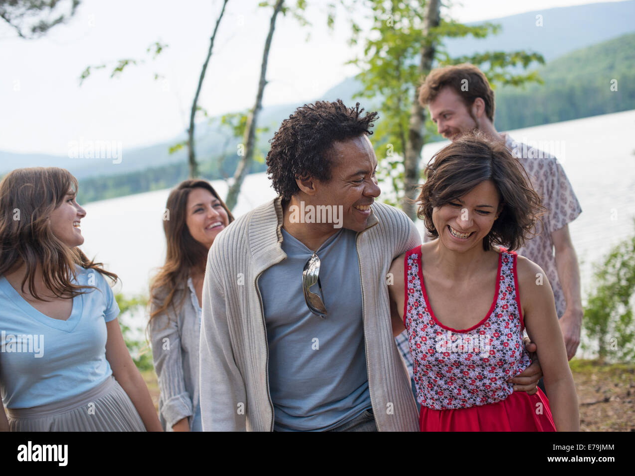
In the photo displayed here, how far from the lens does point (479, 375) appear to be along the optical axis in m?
1.95

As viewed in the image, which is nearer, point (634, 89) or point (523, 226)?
point (523, 226)

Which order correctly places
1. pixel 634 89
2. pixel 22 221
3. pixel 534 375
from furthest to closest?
pixel 634 89, pixel 22 221, pixel 534 375

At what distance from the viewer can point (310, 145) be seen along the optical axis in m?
2.12

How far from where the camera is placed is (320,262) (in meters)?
2.21

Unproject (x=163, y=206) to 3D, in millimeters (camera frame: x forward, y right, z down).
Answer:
(3641, -1062, -216)

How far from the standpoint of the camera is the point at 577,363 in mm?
5891

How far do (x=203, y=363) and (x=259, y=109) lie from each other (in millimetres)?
3367

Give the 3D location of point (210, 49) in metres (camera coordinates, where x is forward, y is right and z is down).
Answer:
(4.85, -0.98, -1.73)

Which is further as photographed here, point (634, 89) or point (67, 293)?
point (634, 89)

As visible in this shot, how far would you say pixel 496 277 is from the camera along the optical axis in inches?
79.1

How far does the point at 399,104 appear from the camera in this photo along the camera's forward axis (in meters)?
5.64

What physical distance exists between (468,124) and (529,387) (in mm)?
1584

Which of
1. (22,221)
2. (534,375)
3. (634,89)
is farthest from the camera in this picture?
(634,89)

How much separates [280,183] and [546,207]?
1472 mm

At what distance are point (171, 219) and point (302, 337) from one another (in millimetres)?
1617

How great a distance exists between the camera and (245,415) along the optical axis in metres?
2.28

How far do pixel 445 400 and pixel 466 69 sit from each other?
1.91 meters

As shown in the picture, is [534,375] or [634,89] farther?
[634,89]

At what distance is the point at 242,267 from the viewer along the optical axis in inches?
86.2

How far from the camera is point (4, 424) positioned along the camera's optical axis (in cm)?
212

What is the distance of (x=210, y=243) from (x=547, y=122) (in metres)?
33.6

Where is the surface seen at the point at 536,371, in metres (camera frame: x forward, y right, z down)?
(2.02, 0.84, 0.51)
